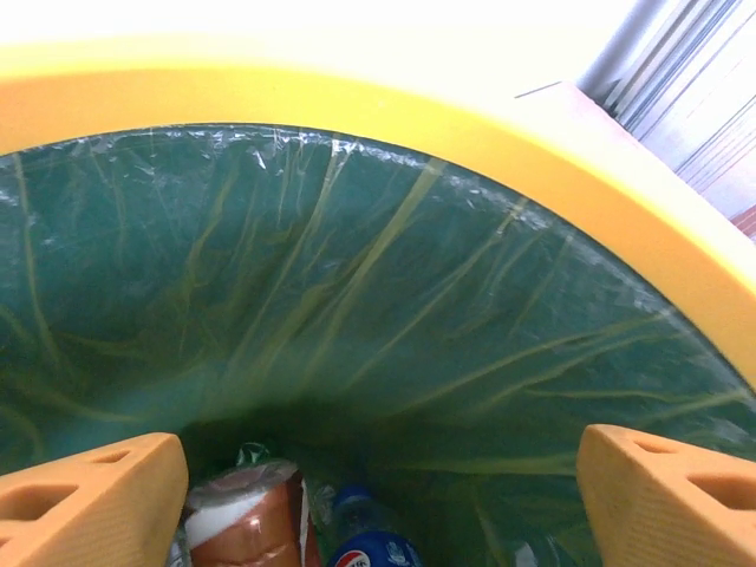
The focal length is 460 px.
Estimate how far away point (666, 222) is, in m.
0.115
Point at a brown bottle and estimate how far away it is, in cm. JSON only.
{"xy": [242, 526], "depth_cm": 20.5}
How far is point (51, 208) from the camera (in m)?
0.114
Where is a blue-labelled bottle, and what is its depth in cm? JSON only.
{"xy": [369, 546], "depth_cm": 26.1}
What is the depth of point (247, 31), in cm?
11.5
